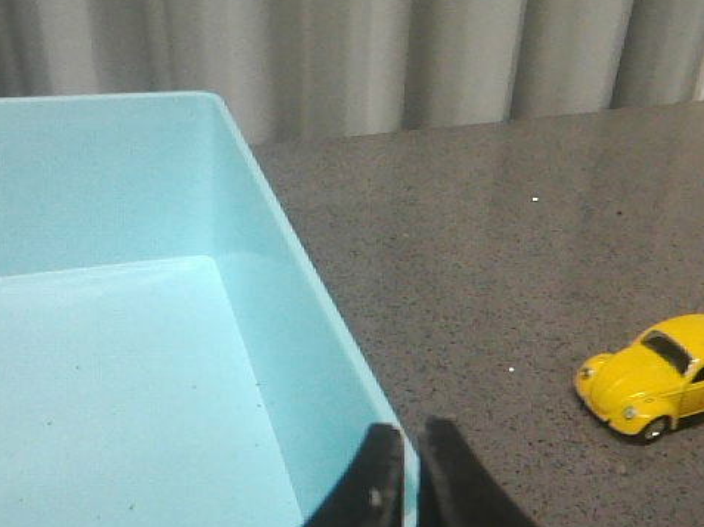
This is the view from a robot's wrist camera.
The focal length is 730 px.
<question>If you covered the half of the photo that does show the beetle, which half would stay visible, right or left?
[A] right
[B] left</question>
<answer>B</answer>
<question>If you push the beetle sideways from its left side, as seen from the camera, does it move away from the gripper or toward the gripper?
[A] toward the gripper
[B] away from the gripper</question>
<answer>B</answer>
